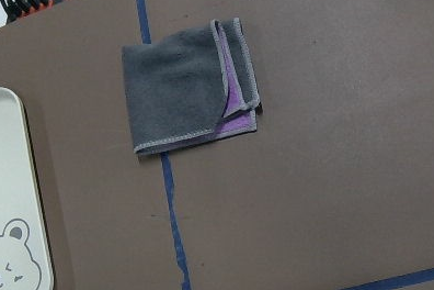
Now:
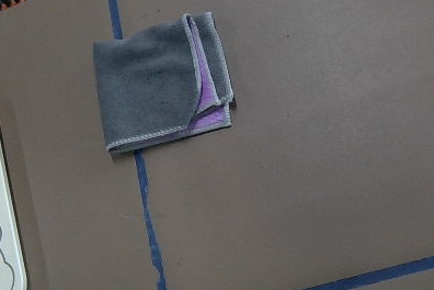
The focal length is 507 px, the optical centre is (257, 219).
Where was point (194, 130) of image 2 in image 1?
[220, 133]
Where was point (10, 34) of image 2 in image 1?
[40, 37]
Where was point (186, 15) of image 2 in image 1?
[215, 21]
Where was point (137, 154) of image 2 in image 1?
[164, 156]
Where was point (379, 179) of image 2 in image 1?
[404, 185]
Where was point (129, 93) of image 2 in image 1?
[157, 97]
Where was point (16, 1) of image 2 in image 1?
[45, 5]
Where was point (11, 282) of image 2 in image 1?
[38, 280]
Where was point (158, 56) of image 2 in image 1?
[186, 61]
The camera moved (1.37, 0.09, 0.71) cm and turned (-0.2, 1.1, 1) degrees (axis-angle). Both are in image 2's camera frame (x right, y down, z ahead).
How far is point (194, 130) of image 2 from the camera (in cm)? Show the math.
Same point in image 1: (220, 133)
Lens distortion: small
Corrected for the turn = (220, 133) rotated by (0.2, -1.1, -1) degrees = (209, 132)
Parallax in x = 209 - 194 = 15 px
Pixels from centre = 209 - 257 = -48 px
Depth = (focal length · move right - pixels from centre · move ahead) / parallax = (507 · 1.37 - (-48) · 0.71) / 15 = (694.59 - (-34.08)) / 15 = 728.67 / 15 = 48.6 cm
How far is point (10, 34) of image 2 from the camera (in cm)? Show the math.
Same point in image 1: (40, 37)
Lens distortion: small
Corrected for the turn = (40, 37) rotated by (0.2, -1.1, -1) degrees = (25, 37)
Parallax in x = 25 - 10 = 15 px
Pixels from centre = 25 - 257 = -232 px
Depth = (focal length · move right - pixels from centre · move ahead) / parallax = (507 · 1.37 - (-232) · 0.71) / 15 = (694.59 - (-164.72)) / 15 = 859.31 / 15 = 57.3 cm
